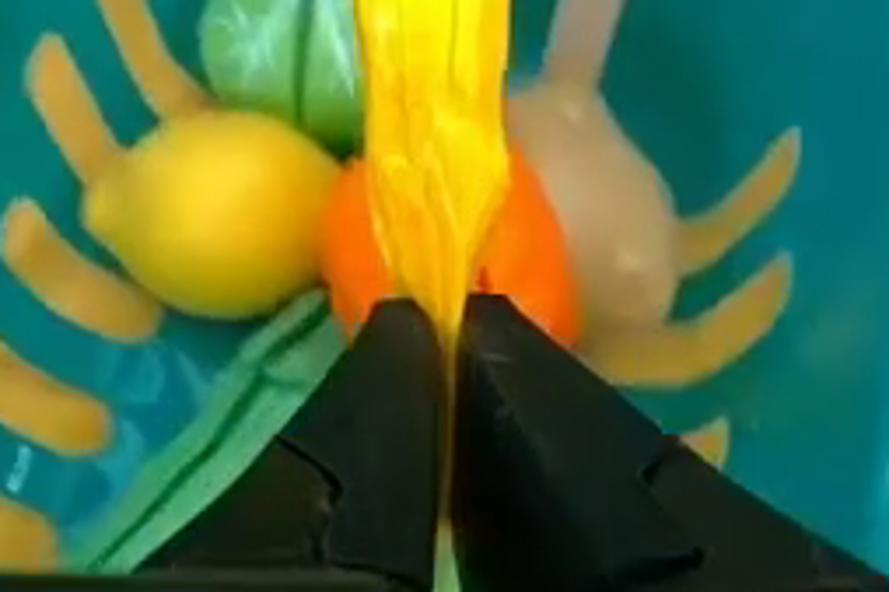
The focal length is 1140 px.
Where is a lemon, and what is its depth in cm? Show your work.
Pixel: (215, 204)
Opposite edges: (143, 290), (299, 134)
Size in the image = sqrt((299 - 143)**2 + (290 - 134)**2) = 221 px
Real size ~ 4.4 cm
Distance = focal length * real size / size in the image = 1140 * 4.4 / 221 = 22.7 cm
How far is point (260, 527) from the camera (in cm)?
6.2
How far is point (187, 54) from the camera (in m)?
0.261
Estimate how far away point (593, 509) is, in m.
0.065
